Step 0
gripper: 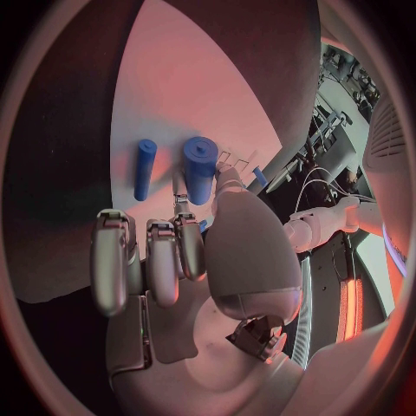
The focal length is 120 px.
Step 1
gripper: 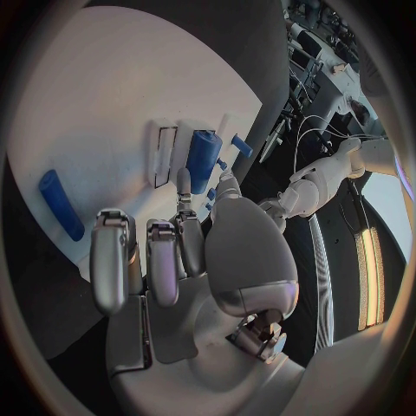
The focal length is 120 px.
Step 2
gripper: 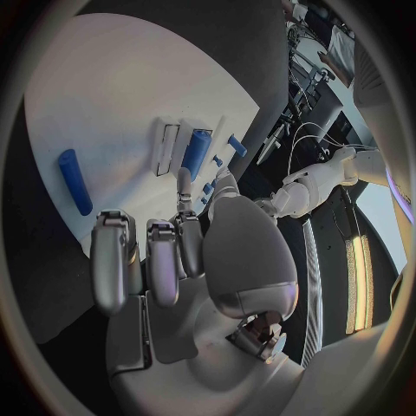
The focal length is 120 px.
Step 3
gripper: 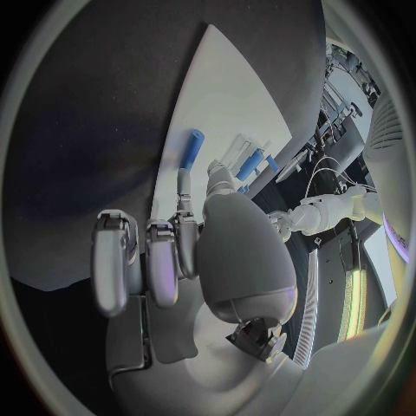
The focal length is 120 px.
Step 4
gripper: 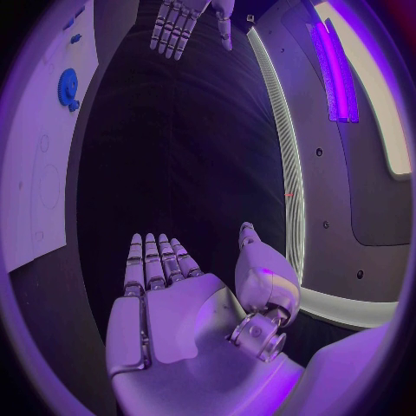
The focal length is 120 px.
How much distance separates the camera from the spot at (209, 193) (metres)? It's roughly 0.714 m from the lens.
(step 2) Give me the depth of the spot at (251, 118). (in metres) About 0.251 m.
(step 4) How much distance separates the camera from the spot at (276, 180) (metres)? The spot at (276, 180) sits about 1.088 m away.
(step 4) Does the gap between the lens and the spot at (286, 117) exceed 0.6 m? Yep.
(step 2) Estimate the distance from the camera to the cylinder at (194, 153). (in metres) Approximately 0.138 m.
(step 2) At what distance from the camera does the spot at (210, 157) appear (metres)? Around 0.220 m.
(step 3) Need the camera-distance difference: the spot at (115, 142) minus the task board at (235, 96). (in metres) Roughly -0.026 m.
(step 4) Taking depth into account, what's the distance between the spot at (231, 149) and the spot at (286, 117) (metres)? About 1.224 m apart.
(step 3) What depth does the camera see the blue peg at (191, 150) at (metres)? About 0.114 m from the camera.
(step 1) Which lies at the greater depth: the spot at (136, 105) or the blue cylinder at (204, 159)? Farther: the blue cylinder at (204, 159)
